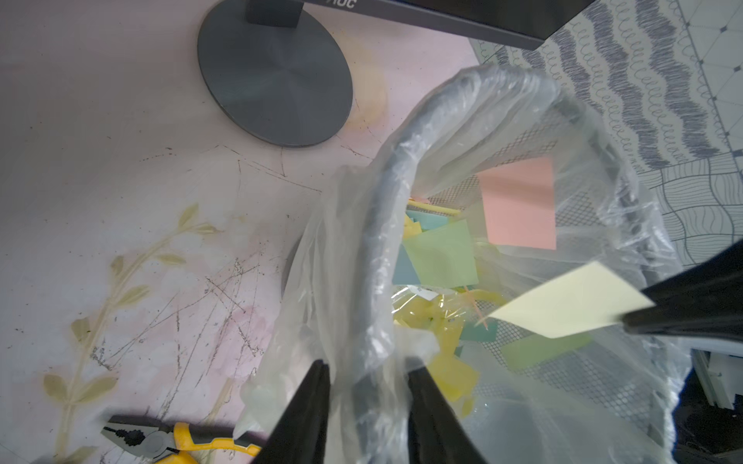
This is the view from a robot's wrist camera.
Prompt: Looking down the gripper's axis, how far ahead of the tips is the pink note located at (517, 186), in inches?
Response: about 4.9 in

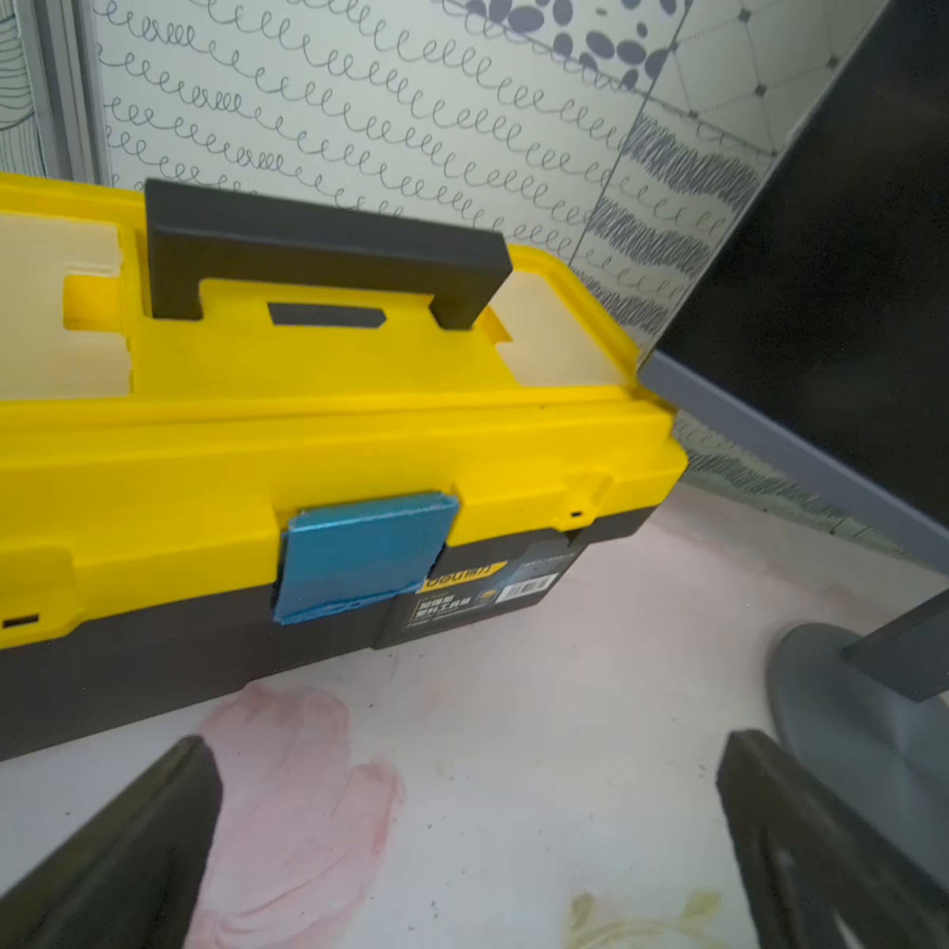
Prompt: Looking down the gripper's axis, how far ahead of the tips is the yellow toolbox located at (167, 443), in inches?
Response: about 2.9 in

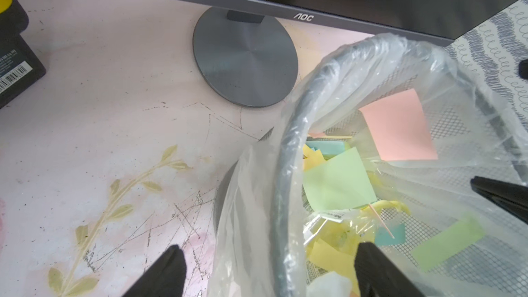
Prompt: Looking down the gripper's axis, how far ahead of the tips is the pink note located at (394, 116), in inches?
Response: about 5.5 in

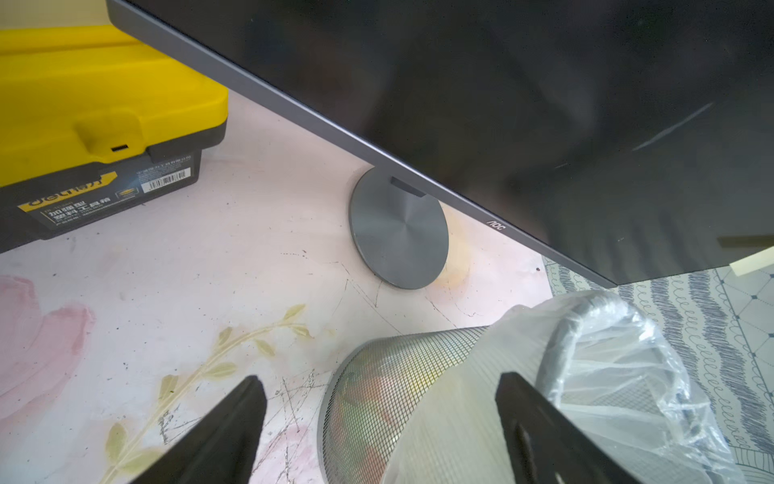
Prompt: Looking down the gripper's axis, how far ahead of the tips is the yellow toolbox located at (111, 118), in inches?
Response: about 4.1 in

